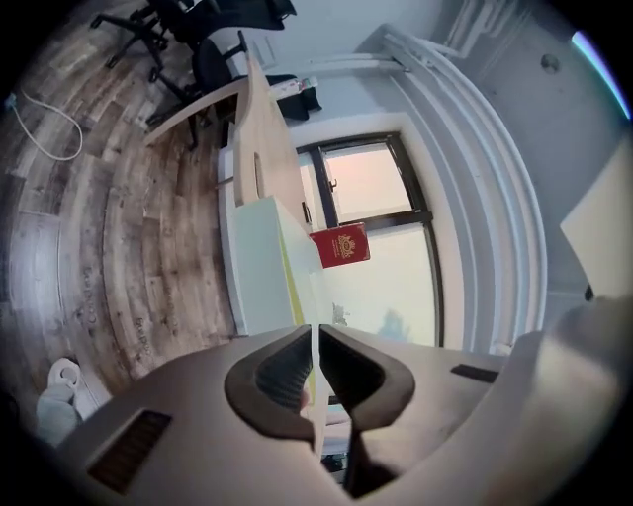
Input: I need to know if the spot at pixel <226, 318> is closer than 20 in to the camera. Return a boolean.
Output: false
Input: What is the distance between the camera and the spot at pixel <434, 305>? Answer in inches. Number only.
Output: 46.3
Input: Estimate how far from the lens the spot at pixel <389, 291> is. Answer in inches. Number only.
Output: 49.0
